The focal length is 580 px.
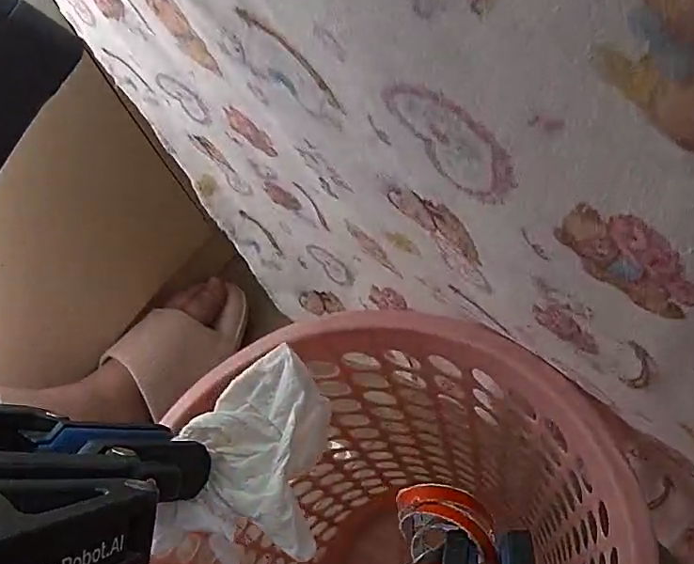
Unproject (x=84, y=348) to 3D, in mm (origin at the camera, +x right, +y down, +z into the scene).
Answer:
(-252, 50, 508)

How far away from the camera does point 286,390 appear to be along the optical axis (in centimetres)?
19.1

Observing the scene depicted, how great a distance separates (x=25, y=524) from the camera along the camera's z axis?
0.262 ft

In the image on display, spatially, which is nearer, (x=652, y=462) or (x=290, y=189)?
(x=652, y=462)

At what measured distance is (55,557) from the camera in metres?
0.081

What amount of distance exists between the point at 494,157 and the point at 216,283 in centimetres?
45.7

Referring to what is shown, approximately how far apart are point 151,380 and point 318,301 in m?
0.191

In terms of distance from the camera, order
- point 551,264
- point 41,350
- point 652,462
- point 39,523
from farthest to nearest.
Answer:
point 41,350, point 652,462, point 551,264, point 39,523

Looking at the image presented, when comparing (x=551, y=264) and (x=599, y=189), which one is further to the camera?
(x=551, y=264)

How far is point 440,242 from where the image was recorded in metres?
0.181

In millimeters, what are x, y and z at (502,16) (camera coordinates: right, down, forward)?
(20, -39, 74)

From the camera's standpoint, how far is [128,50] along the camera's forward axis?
0.771ft

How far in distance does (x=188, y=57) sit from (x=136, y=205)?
308 mm

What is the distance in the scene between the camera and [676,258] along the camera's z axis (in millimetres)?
88

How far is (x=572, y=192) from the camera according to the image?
10.0 centimetres

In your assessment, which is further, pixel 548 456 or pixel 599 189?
pixel 548 456

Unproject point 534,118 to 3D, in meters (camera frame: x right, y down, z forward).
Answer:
(0.029, -0.028, 0.089)

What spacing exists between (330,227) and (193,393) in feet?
0.338

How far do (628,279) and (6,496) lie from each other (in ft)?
0.432

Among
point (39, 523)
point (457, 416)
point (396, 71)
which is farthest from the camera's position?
point (457, 416)

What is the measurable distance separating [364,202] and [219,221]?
177 millimetres

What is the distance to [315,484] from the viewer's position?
1.192 feet

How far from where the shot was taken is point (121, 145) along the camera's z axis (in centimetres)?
43.5
